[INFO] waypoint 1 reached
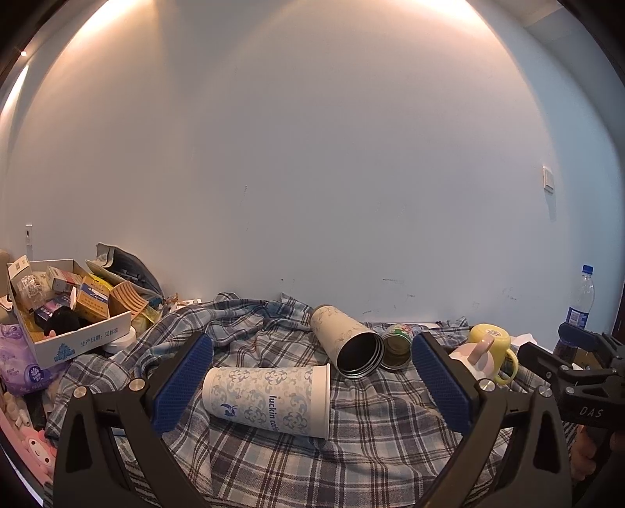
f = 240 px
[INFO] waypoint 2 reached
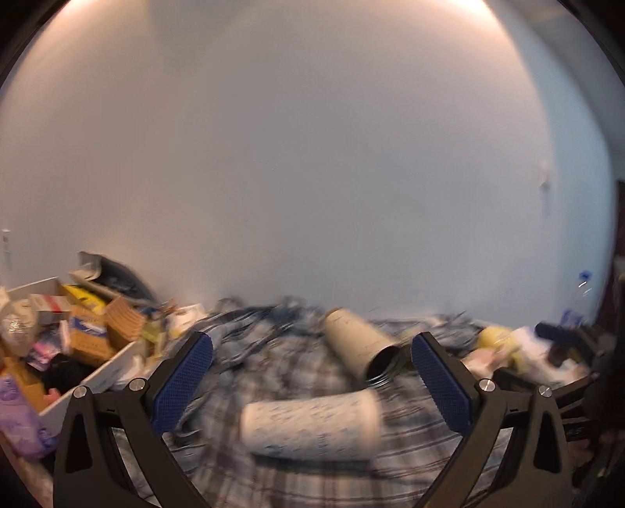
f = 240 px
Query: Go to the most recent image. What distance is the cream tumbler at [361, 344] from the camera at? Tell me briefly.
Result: 35.6 cm from the camera.
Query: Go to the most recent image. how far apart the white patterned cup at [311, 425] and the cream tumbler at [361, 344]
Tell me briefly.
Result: It comes to 18.0 cm.
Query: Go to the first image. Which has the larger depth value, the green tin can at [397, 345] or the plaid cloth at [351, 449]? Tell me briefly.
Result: The green tin can is further.
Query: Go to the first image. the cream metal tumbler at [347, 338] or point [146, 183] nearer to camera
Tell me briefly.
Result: The cream metal tumbler at [347, 338] sits closer.
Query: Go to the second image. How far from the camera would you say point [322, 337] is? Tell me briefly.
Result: Approximately 48.1 cm.
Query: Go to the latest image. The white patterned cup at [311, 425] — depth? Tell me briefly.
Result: The white patterned cup at [311, 425] sits about 19.8 cm away.
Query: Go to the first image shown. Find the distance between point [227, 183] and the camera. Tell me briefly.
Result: Maybe 51.2 cm.
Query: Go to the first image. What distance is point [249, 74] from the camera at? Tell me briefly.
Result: Roughly 45.7 cm from the viewpoint.
